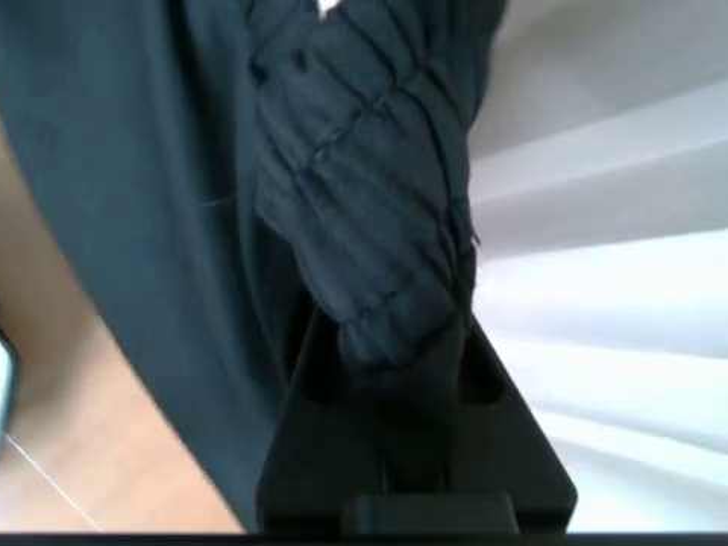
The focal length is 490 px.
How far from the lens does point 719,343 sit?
653mm

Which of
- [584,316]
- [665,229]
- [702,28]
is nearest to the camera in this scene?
[702,28]

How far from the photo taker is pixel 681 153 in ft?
1.745

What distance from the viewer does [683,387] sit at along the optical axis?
0.761 m

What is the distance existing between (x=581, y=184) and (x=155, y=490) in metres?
1.026

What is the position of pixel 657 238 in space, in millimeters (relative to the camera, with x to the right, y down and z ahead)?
(365, -43, 621)

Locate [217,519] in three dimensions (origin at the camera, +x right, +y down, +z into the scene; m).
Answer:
(-0.342, 0.572, 1.109)

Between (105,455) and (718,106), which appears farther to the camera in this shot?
(105,455)

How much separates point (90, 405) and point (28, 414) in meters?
0.110

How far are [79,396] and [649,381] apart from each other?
1.065 m

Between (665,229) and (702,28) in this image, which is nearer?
(702,28)

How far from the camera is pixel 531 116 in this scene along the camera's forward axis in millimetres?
650

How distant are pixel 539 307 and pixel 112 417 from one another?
0.889 m

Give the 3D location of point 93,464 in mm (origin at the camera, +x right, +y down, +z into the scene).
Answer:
(-564, 398, 977)

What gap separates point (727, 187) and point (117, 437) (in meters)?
1.112

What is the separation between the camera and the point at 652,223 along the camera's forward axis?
0.614 metres

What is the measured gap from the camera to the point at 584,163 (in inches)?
24.94

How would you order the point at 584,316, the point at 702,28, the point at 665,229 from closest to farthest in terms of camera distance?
the point at 702,28 < the point at 665,229 < the point at 584,316

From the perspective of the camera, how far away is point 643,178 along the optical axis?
583mm

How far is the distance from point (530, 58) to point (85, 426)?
1039 mm

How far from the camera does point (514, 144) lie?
2.317 feet

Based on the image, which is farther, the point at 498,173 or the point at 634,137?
the point at 498,173

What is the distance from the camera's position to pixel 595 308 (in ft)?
2.614
